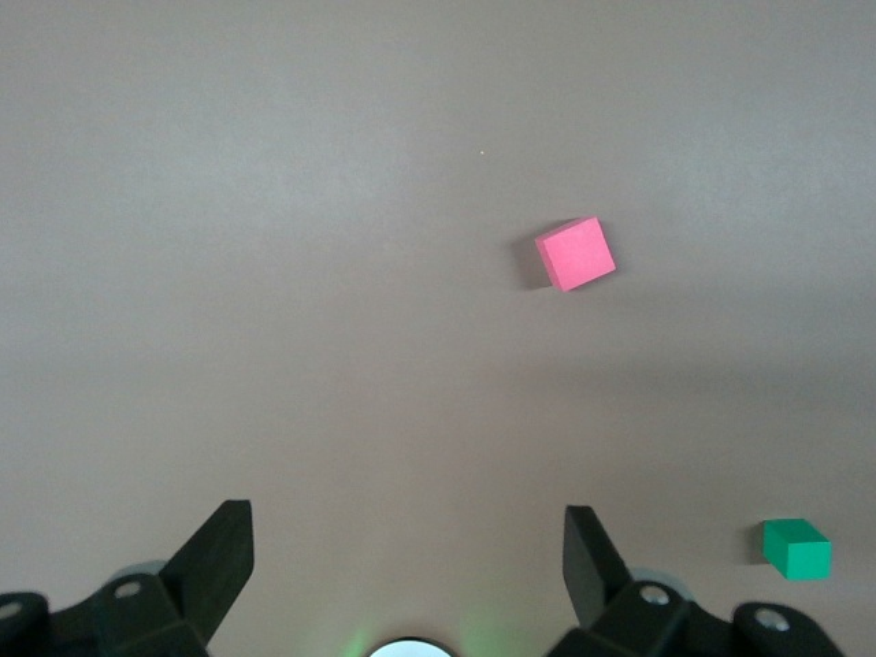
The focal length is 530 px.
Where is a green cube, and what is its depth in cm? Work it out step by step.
Position in the image: (795, 546)
Endpoints: (797, 519), (797, 579)
Size in the image = 579 - 519 = 60 px
True size: about 7.1 cm
Depth = focal length * true size / size in the image = 530 * 7.1 / 60 = 62.7 cm
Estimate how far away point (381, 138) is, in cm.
58.7
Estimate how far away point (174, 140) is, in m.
0.59
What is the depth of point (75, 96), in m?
0.59
